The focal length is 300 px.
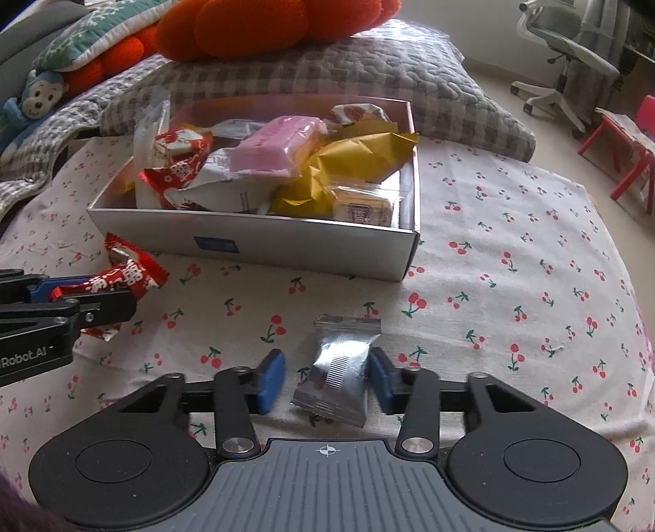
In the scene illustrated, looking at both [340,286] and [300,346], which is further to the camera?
[340,286]

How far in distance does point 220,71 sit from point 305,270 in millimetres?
318

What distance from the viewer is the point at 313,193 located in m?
0.17

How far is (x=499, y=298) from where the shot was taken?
18.8 cm

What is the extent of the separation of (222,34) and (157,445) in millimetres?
394

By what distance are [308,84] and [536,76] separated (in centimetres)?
218.2

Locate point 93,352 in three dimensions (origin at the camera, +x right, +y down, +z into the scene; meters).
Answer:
(-0.171, 0.051, 0.169)

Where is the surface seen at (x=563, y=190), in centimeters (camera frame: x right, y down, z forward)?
(27.3, -10.6, 26.7)

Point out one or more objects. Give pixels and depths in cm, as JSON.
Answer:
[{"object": "silver snack packet", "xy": [340, 368], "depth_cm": 14.1}]

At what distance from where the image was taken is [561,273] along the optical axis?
0.20m

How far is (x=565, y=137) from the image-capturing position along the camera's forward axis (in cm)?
105.0

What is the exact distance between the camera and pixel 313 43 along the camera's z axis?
1.048 feet

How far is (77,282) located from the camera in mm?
132

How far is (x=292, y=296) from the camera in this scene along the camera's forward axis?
19.1cm

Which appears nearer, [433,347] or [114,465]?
[114,465]

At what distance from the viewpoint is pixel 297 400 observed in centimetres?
14.3

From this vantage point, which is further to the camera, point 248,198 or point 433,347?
point 248,198

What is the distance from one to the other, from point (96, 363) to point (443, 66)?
479 millimetres
